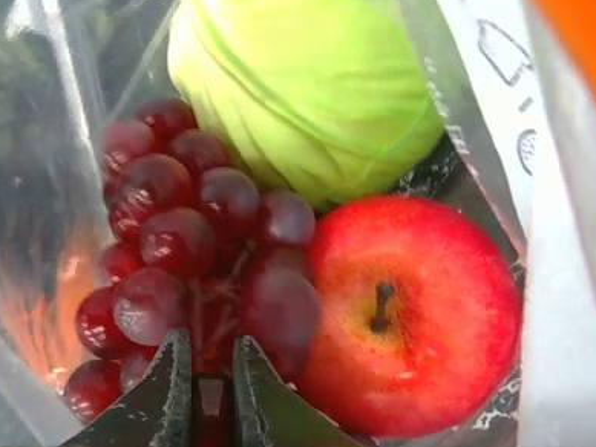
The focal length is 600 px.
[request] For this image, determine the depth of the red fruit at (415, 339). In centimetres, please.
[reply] The camera is 16.7cm from the red fruit at (415, 339).
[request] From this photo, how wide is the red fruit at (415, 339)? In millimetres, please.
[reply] 54mm wide.
